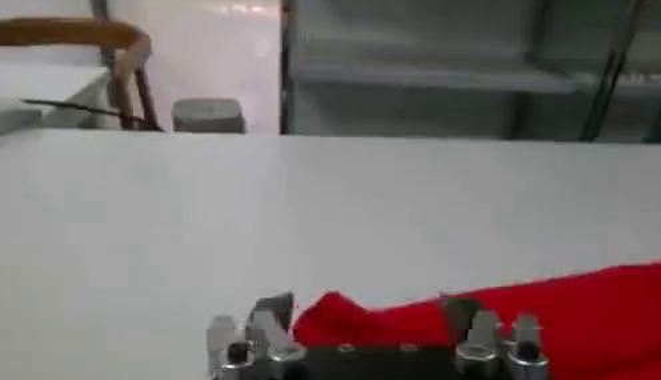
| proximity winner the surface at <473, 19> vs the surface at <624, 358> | the surface at <624, 358> |
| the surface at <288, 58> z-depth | 117.0 centimetres |
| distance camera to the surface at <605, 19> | 149.3 centimetres |
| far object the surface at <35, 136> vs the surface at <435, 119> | the surface at <435, 119> |
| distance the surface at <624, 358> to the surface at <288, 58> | 103.9 centimetres |
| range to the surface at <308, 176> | 52.4 centimetres |
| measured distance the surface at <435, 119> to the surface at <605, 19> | 66.8 centimetres |
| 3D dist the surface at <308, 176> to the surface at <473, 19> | 135.6 centimetres |
